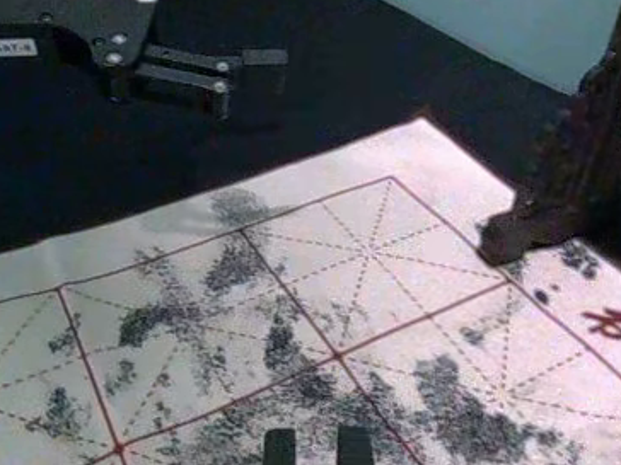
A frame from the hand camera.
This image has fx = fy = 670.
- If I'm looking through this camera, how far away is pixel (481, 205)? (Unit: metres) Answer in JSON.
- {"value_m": 0.37}
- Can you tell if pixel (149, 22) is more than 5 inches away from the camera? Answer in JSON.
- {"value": true}
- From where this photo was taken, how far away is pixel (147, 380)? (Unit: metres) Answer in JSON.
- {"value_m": 0.28}
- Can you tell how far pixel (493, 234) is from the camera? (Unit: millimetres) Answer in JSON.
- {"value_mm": 330}
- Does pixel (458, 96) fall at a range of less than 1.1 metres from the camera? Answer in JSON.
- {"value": true}
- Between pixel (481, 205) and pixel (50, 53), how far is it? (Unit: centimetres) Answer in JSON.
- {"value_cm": 23}
